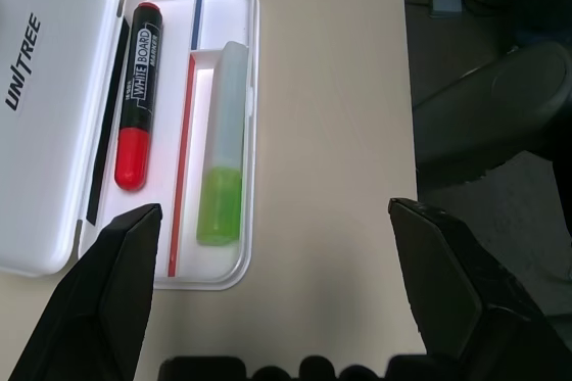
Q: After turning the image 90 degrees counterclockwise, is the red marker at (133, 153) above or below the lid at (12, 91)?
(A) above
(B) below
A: A
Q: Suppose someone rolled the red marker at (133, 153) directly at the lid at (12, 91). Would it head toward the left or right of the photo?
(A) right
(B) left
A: B
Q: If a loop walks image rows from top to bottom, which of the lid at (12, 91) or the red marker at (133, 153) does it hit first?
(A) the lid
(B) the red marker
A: A
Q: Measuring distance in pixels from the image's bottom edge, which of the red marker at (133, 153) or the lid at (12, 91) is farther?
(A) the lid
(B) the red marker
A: A
